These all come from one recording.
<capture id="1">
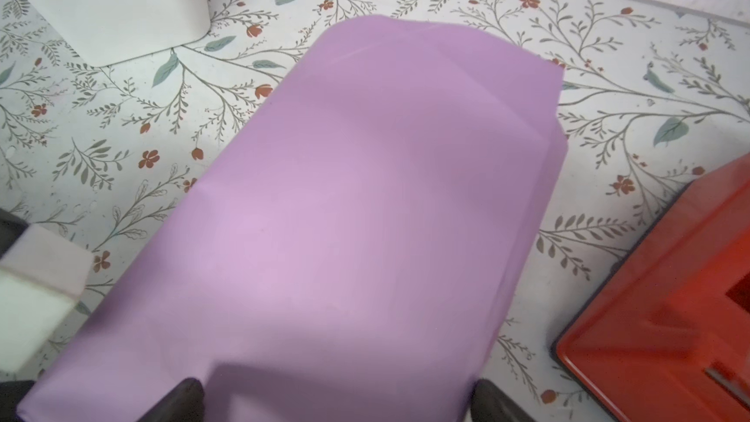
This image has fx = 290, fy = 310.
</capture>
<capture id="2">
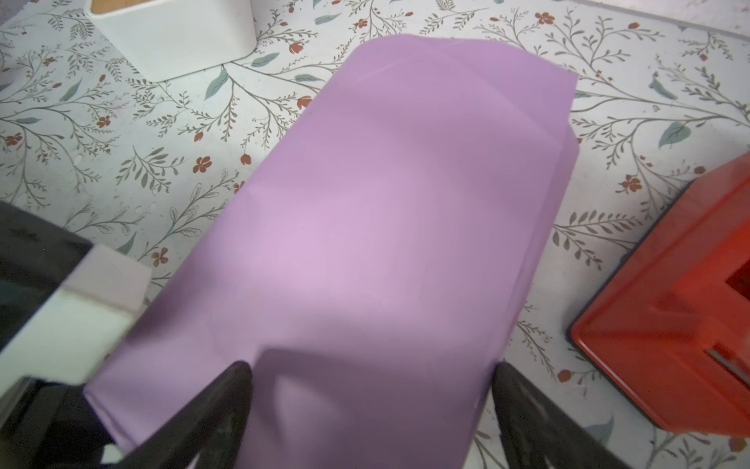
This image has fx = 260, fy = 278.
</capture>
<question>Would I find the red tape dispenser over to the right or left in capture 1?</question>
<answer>Right.</answer>
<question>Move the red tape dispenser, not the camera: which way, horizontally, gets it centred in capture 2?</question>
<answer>Left.</answer>
